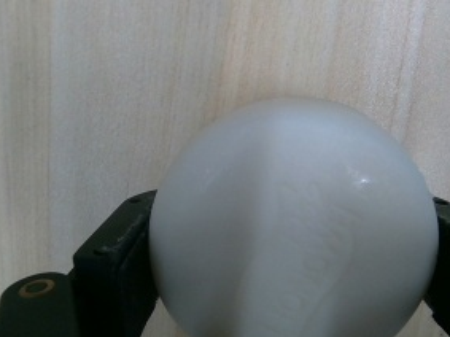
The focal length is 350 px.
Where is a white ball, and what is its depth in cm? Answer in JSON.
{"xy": [293, 224], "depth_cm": 6.8}
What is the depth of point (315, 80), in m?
0.10
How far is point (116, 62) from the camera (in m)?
0.10
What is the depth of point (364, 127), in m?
0.07
